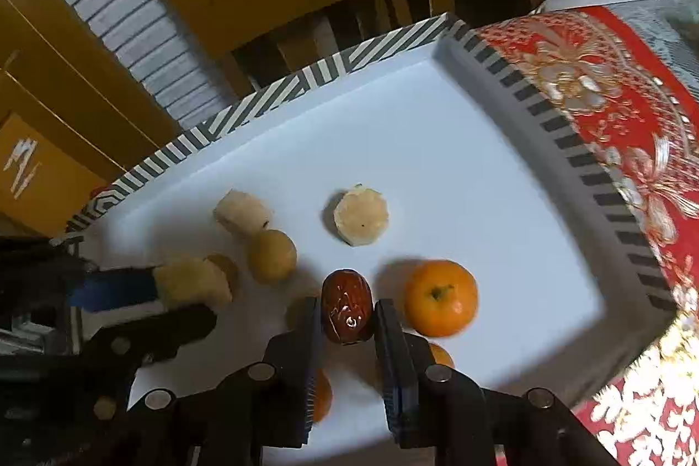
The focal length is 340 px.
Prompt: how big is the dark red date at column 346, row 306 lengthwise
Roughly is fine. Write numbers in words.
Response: One inch.

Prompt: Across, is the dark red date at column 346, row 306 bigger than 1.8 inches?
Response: No.

